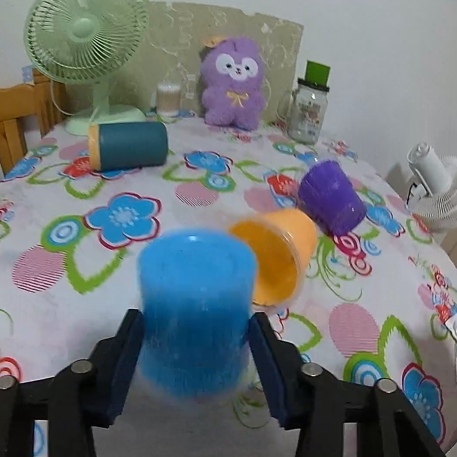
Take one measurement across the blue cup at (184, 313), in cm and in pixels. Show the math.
True size ~ 4.9 cm
Endpoints: (143, 314), (250, 313)
Apparent size = sqrt((250 - 143)**2 + (314 - 313)**2) = 107 px
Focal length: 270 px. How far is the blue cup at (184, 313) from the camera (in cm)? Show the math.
Depth = focal length * true size / apparent size = 270 * 4.9 / 107 = 12.4 cm
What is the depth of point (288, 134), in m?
0.530
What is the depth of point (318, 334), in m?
0.193
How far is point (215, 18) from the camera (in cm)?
44.1
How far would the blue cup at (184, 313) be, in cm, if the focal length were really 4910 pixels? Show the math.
Depth = focal length * true size / apparent size = 4910 * 4.9 / 107 = 224.9 cm
